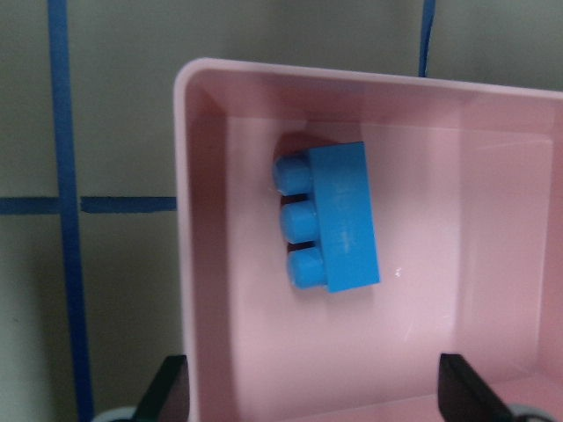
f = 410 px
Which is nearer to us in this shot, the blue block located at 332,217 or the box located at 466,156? Pretty sure it's the blue block.
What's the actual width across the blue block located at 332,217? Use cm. It measures about 5.9 cm.
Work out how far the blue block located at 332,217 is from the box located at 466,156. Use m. 0.136 m or so.
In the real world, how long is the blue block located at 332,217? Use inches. Maybe 3.6 in.
